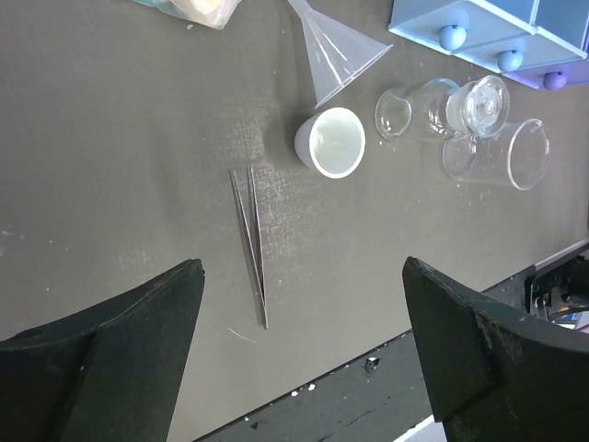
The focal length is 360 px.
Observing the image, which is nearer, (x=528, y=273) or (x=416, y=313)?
(x=416, y=313)

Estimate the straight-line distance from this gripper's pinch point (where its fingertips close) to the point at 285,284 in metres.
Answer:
0.140

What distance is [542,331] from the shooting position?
0.242 ft

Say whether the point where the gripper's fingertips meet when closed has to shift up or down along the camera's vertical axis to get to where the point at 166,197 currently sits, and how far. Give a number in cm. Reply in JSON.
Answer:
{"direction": "up", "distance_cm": 3.5}

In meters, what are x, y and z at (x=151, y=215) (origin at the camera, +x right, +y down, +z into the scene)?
(-0.094, -0.004, 0.227)

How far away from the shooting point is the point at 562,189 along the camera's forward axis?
46.0cm

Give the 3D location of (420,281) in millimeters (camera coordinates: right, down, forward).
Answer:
(42, 21, 126)

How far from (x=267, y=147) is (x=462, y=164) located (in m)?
0.212

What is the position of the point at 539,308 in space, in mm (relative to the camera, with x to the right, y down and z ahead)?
(314, 113, 463)

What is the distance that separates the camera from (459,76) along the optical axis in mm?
335

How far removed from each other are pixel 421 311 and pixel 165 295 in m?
0.085

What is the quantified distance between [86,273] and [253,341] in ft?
0.424

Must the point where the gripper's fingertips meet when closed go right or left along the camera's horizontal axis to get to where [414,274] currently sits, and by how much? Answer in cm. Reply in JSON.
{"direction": "right", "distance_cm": 4.1}

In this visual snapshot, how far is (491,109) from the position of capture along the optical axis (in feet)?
0.755

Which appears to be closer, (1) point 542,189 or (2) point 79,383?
(2) point 79,383

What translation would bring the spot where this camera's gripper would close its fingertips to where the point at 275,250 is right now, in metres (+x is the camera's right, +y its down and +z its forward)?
(-0.019, 0.003, 0.126)

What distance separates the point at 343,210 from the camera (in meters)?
0.299

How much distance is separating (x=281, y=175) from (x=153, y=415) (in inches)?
7.47

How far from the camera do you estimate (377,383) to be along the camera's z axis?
354mm

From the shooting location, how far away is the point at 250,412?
0.292m

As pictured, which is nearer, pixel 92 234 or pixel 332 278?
pixel 92 234

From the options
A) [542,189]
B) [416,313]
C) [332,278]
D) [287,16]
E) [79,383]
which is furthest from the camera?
[542,189]

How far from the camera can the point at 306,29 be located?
235 mm

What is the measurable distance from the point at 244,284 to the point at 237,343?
47 mm

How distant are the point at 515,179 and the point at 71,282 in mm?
338

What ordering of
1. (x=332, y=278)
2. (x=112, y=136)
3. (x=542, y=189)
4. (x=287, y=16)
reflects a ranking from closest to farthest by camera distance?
1. (x=112, y=136)
2. (x=287, y=16)
3. (x=332, y=278)
4. (x=542, y=189)

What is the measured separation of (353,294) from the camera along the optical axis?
1.055 ft
